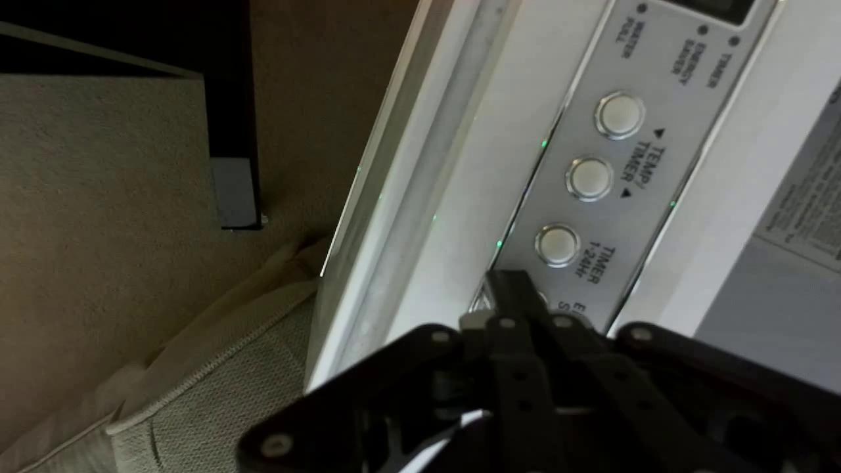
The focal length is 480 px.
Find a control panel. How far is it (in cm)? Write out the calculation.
Pixel: (608, 217)
Opposite edges: (562, 106), (692, 168)
Apparent span = sqrt((692 - 562)^2 + (168 - 106)^2) = 144 px
Real span ≈ 4.7 cm
Depth = focal length * real span / apparent span = 480 * 4.7 / 144 = 15.7 cm
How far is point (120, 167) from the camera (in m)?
1.014
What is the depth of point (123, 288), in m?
1.082
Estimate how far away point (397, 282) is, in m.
0.199
